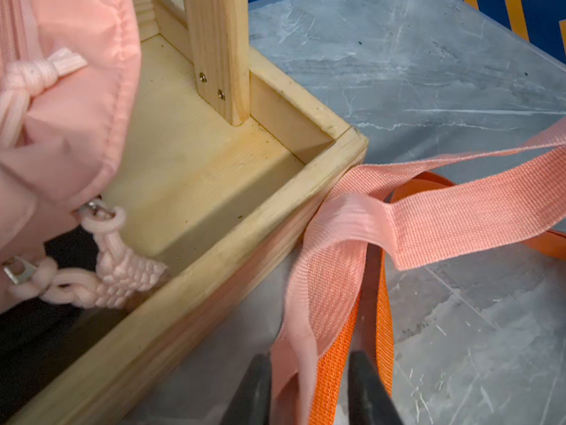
If a hook dragged the pink strap located at (x=496, y=210) horizontally until it reached the nearer side edge of the picture, would it move left or right?
=> right
If a marble started at the pink strap located at (x=496, y=210) and rolled straight toward the right edge of the photo, would it cross the photo's centre line?
=> no
